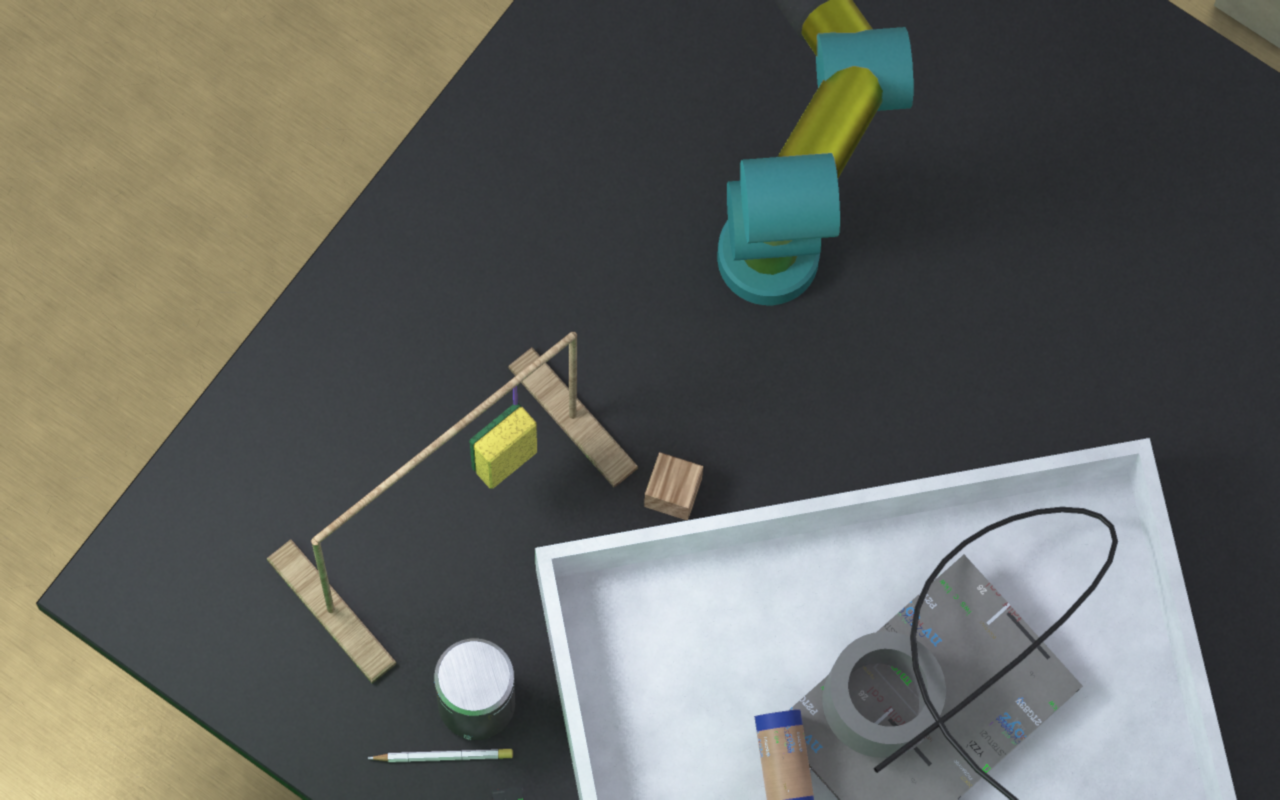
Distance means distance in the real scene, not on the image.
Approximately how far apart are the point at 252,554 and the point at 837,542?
1.861ft

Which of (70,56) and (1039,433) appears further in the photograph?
(70,56)

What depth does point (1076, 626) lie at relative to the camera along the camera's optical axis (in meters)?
3.811

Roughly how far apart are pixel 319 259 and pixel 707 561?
493mm

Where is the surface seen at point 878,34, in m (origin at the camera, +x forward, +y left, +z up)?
(3.711, -0.224, 0.344)

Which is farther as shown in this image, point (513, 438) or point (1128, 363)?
point (1128, 363)

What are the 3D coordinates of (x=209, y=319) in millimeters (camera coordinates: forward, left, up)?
(4627, 505, 94)

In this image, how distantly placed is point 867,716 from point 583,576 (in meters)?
0.308

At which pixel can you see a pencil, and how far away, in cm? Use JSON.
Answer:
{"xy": [445, 755], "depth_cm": 375.7}

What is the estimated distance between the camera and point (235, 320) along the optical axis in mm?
4627

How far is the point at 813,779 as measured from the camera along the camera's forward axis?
3.761 m

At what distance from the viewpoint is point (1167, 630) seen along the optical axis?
380.6 cm

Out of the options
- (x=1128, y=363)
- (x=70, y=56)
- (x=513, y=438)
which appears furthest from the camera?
(x=70, y=56)

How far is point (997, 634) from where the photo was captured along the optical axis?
3.772m

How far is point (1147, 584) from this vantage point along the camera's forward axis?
382.5 centimetres

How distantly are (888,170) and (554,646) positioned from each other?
2.015ft

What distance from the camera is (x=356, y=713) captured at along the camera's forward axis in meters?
3.776

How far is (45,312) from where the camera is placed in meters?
4.626
